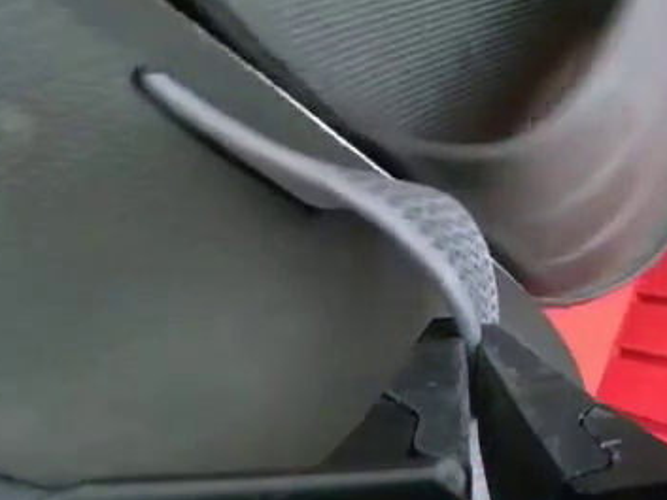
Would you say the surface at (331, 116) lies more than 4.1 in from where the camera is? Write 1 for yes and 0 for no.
1
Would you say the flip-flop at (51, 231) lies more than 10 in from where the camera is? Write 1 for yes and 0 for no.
0
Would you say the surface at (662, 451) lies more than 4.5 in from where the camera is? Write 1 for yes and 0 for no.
0
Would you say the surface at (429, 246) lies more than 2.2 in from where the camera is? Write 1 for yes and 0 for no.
1
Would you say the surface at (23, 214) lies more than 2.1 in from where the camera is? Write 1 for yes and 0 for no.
1
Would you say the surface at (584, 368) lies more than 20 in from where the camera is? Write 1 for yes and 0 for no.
0
